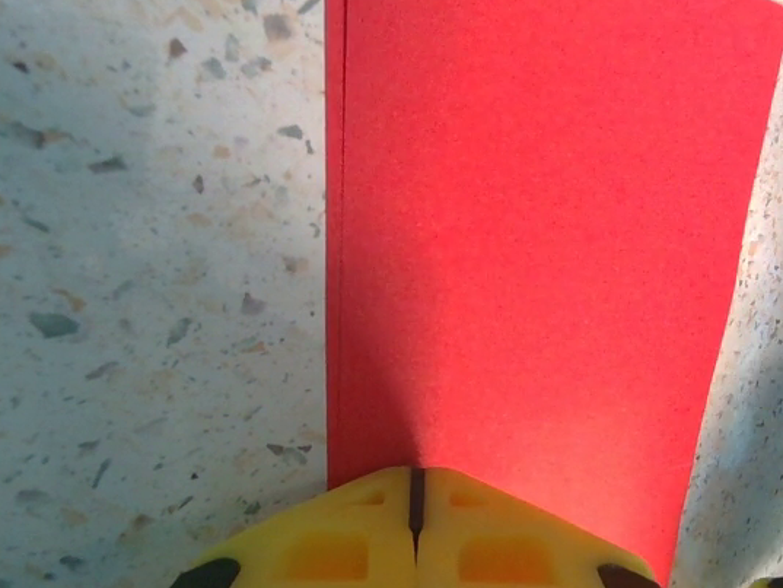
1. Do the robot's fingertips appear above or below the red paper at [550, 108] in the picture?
below
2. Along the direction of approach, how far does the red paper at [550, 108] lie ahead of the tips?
2.5 centimetres
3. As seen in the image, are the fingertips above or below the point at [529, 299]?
below
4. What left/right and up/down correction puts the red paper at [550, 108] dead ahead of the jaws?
2.0 centimetres to the right; 5.8 centimetres up
